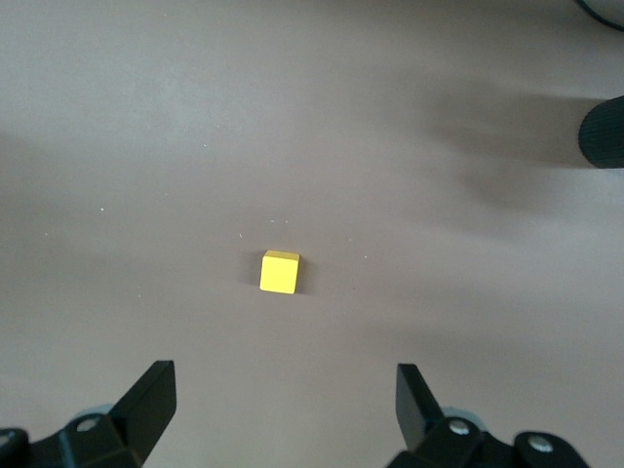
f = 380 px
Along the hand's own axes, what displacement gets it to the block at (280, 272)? left 3.4 centimetres; down 3.6 centimetres; forward 37.1 centimetres
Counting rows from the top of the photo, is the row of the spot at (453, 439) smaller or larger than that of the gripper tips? larger
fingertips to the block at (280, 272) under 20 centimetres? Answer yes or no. no
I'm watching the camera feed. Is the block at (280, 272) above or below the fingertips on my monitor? above
